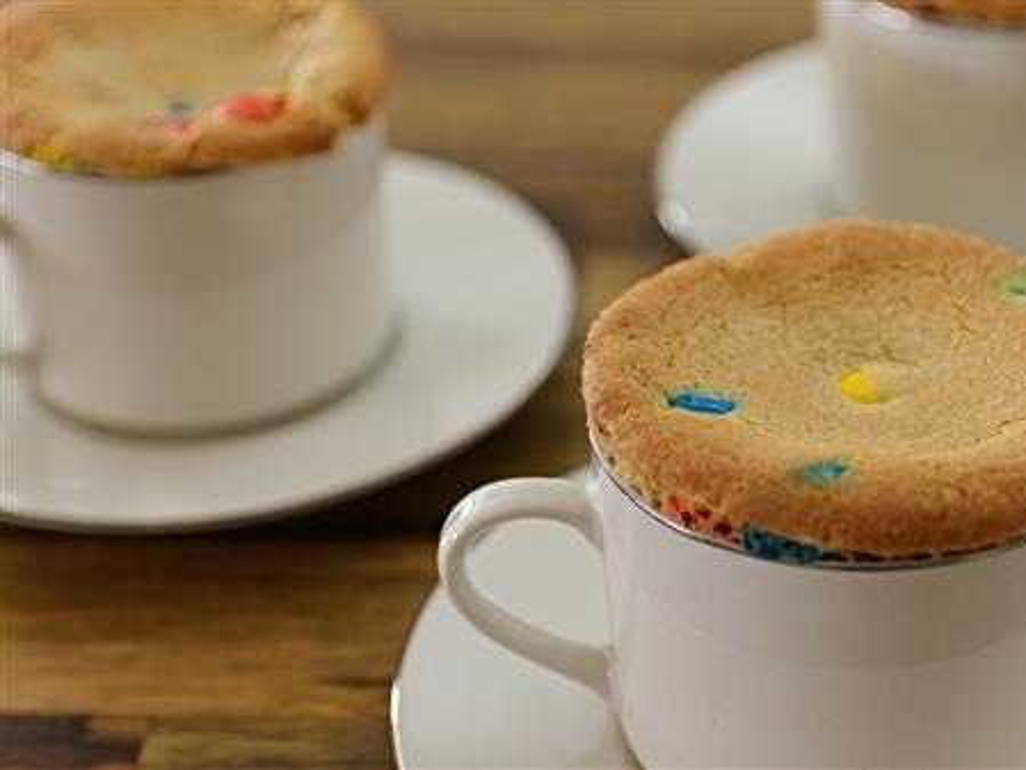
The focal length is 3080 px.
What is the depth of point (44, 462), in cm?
60.5
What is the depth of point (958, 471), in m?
0.47
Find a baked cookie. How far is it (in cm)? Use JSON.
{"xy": [867, 391], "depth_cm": 50.1}
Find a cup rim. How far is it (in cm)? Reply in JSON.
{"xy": [851, 565], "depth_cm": 46.6}
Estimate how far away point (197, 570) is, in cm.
58.7
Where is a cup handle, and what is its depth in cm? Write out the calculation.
Location: (494, 615)
Edge pixels: (490, 485), (606, 700)
Size in pixels = √((606 − 490)² + (700 − 485)²) = 244 px
True size ≈ 4.0 cm
Depth = focal length × true size / size in pixels = 3080 × 4.0 / 244 = 50.5 cm
